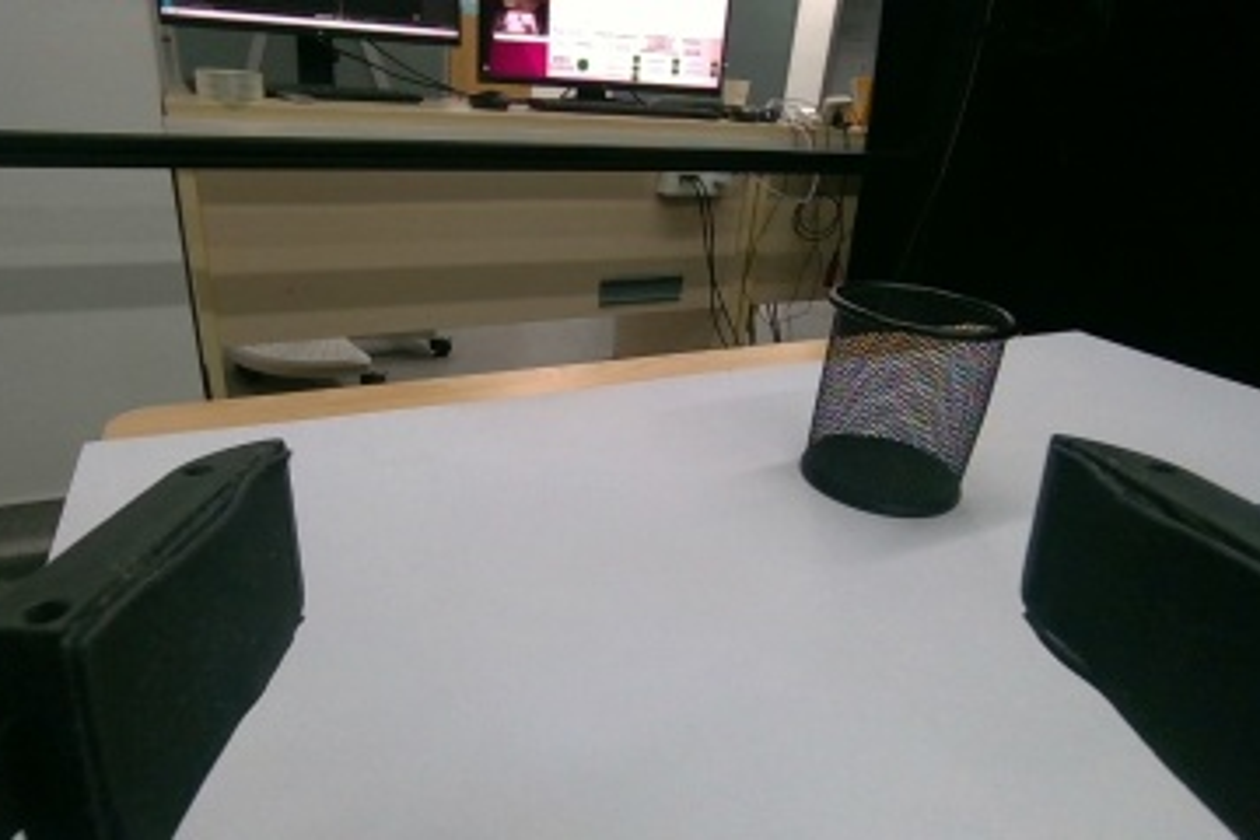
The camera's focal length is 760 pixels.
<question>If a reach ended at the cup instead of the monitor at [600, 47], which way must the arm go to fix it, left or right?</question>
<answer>left</answer>
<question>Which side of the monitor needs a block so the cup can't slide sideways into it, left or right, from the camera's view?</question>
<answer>right</answer>
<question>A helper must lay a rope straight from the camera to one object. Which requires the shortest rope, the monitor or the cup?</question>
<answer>the cup</answer>
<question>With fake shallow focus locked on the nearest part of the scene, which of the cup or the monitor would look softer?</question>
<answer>the monitor</answer>
